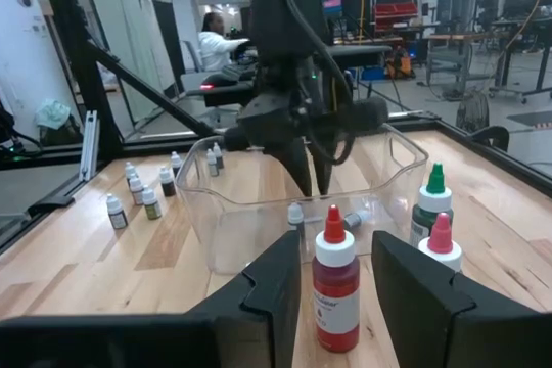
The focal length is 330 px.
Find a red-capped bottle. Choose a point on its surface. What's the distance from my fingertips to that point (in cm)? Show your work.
Where the fingertips would meet: pixel (336, 241), depth ≈ 10.9 cm
Red-capped bottle: pixel (336, 267), depth ≈ 22.3 cm
Forward = object depth - fingertip depth = 22.3 - 10.9 = 11.4 cm
Right of the fingertips ≈ 1.1 cm
Down from the fingertips ≈ 3.7 cm
Total distance = √(forward² + right² + down²) = √(11.4² + 1.1² + 3.7²) = 12.0 cm
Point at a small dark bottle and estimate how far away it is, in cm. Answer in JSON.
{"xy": [166, 178], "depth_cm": 52.9}
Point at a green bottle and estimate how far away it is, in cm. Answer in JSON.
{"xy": [433, 202], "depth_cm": 28.3}
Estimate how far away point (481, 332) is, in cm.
5.0
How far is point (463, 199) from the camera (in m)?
0.463
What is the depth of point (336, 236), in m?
0.224
